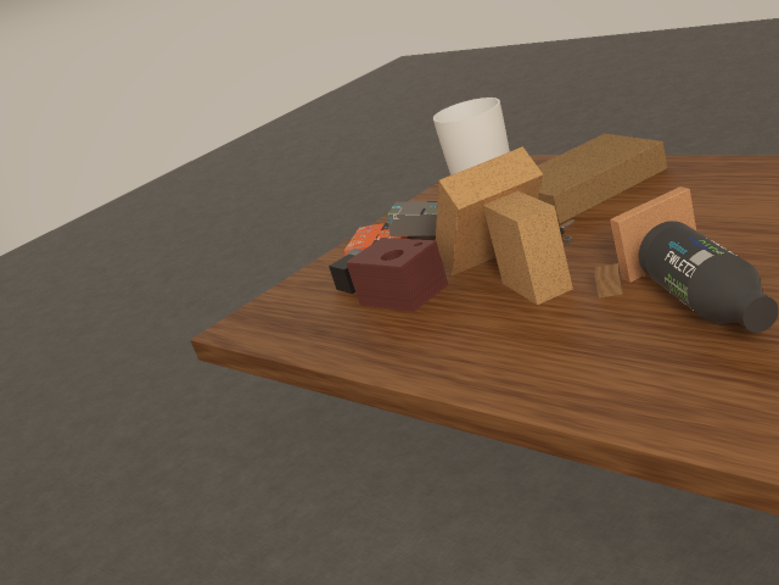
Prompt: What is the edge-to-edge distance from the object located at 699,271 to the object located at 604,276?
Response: 0.020 m

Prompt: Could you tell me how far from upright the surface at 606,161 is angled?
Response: 89 degrees

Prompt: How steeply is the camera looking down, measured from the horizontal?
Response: 23 degrees

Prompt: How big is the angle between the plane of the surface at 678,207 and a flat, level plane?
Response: 90 degrees

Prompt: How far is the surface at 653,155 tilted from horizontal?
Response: 89 degrees

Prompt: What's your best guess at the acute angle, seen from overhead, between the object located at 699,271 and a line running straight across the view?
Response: 78 degrees

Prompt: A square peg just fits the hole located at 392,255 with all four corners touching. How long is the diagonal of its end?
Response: 0.025 m

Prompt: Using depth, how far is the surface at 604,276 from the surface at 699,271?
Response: 0.121 m

